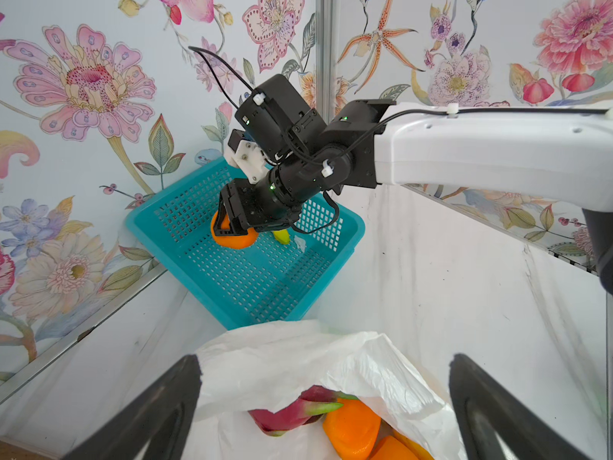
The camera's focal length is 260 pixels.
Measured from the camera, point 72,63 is 34.4 centimeters away.
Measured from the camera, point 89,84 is 36.5 centimeters away.
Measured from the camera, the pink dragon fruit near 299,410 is 30.7 centimeters away.
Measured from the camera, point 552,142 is 16.1 centimeters away.
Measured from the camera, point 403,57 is 54.3 centimeters away.
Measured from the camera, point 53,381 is 41.6 centimeters away.
